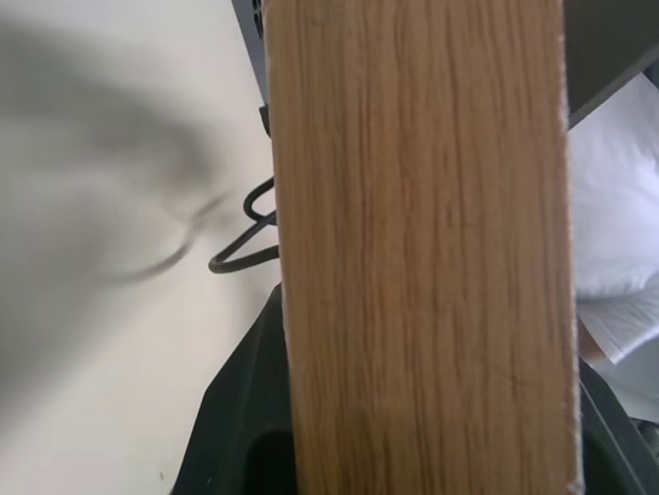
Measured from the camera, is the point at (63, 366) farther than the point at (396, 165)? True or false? True.
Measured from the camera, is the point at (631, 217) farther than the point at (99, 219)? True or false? True.
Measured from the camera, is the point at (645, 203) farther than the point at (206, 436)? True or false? True.
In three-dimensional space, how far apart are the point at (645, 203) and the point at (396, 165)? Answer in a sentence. The segment joining the point at (645, 203) and the point at (396, 165) has a length of 0.838 m.
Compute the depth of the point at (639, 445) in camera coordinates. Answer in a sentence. In this image, the depth of the point at (639, 445) is roughly 0.065 m.
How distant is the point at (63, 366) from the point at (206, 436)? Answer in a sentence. Taking depth into account, the point at (206, 436) and the point at (63, 366) are 0.143 m apart.
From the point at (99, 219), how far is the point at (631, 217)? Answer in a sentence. From the point at (99, 219) to the point at (631, 217) it is 0.781 m.
